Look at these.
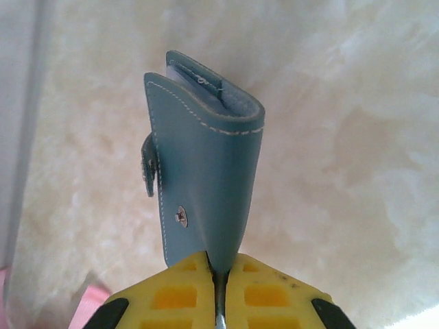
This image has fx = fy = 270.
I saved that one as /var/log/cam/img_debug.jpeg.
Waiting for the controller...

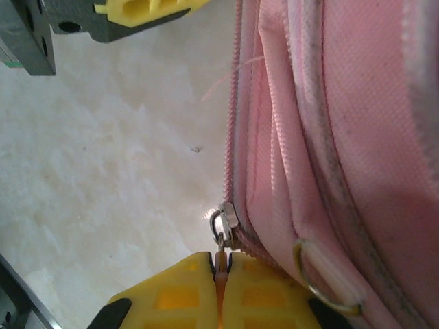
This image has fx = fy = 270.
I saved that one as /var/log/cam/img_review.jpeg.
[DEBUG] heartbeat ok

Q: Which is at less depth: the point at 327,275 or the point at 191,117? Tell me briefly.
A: The point at 327,275.
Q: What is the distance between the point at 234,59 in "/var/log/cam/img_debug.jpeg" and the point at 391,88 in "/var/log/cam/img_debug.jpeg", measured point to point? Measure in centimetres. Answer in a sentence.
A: I get 7.6 centimeters.
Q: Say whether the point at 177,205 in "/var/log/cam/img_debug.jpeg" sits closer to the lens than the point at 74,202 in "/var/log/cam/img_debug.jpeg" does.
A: Yes.
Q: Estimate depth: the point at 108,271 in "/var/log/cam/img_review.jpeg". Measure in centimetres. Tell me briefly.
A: About 17.9 centimeters from the camera.
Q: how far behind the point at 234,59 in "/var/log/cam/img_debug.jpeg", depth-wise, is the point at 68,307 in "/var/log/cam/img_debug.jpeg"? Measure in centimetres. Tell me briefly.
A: 20.0 centimeters more distance.
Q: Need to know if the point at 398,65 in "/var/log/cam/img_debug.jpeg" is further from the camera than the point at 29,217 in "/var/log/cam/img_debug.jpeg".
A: No.
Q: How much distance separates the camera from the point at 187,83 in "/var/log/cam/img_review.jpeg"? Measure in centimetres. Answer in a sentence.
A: It's roughly 14.5 centimeters from the lens.
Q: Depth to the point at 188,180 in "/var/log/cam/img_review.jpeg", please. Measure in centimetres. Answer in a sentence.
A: The camera is 14.7 centimeters from the point at 188,180 in "/var/log/cam/img_review.jpeg".
